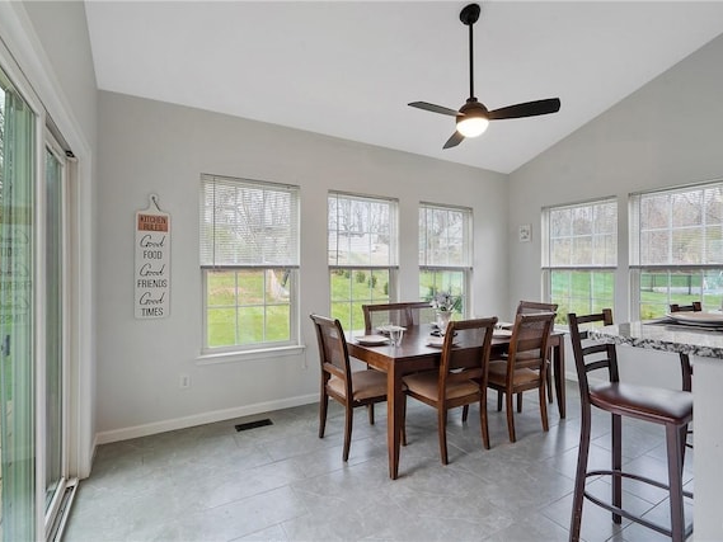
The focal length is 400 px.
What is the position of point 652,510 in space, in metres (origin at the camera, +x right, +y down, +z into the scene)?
(1.52, 1.26, 2.06)

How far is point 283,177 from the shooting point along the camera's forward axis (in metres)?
3.61

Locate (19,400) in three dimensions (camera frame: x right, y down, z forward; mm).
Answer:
(-1278, 485, 1511)

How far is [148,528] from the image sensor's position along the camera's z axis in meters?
1.99

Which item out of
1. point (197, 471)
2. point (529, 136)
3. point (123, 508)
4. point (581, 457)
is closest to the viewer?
point (581, 457)

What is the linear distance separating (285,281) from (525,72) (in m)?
2.72

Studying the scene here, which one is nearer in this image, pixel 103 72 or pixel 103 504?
pixel 103 504

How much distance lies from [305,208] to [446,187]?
1.78 meters

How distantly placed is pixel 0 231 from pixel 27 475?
3.21 feet

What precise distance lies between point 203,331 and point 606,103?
4.36 metres

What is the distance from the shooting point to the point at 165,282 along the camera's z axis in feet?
10.3

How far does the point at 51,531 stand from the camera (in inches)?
76.3

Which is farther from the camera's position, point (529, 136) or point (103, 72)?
point (529, 136)

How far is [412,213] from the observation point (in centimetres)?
433

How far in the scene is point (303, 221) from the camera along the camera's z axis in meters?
3.69

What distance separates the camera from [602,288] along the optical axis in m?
4.18

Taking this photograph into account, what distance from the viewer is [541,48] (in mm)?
3044

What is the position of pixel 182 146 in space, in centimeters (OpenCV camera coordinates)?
(-142, -99, 320)

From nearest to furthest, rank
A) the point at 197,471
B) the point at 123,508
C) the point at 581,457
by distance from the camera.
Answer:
1. the point at 581,457
2. the point at 123,508
3. the point at 197,471

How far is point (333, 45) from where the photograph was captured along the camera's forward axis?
281 cm

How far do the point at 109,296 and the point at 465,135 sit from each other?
277 cm

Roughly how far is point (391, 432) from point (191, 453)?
143 centimetres

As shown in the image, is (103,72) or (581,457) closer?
(581,457)
